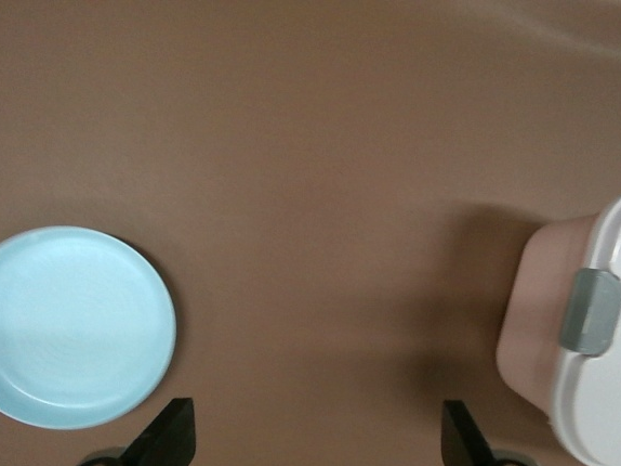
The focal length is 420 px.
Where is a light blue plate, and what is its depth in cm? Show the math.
Pixel: (84, 313)
Edges: (85, 229), (85, 426)
Size in pixels = 426 − 229 = 197 px
Real size ≈ 18.4 cm
Depth = focal length × real size / size in pixels = 420 × 18.4 / 197 = 39.2 cm
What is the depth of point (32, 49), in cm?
38.5
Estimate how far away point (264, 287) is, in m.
0.43
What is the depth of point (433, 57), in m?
0.45
